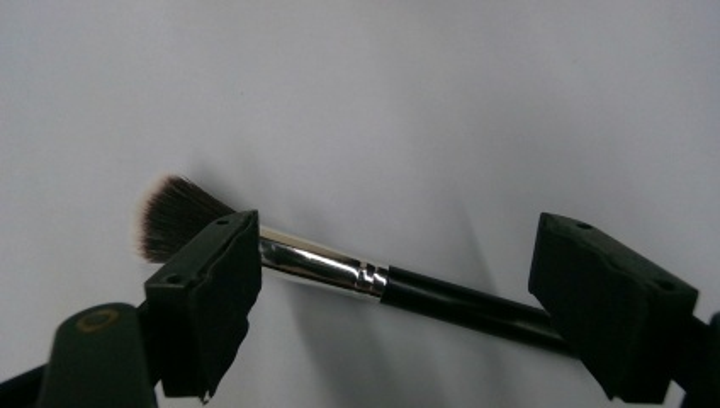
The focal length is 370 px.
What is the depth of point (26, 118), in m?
0.125
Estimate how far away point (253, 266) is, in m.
0.088
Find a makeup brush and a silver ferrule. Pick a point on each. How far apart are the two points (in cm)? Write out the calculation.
Makeup brush: pixel (180, 208), depth ≈ 10.7 cm
Silver ferrule: pixel (308, 264), depth ≈ 11.2 cm
Gap in the image plane ≈ 4.0 cm
Depth gap = 11.2 − 10.7 = 0.5 cm
Distance = √(gap in the image plane² + depth gap²) = √(4.0² + 0.5²) = 4.0 cm
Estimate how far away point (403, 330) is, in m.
0.116
